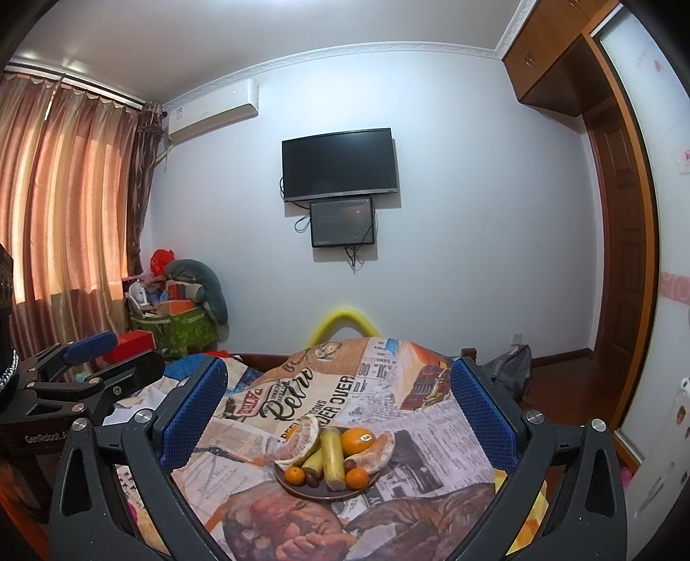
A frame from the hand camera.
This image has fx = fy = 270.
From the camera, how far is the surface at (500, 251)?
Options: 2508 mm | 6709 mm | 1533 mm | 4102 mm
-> 1533 mm
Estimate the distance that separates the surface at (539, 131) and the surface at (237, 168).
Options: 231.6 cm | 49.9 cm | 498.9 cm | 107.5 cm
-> 231.6 cm
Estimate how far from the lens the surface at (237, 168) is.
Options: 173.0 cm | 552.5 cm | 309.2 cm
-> 173.0 cm
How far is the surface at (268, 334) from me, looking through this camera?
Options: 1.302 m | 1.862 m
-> 1.862 m
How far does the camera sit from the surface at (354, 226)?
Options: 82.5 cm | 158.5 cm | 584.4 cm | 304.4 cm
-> 158.5 cm
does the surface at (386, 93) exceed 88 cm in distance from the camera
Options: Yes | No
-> Yes
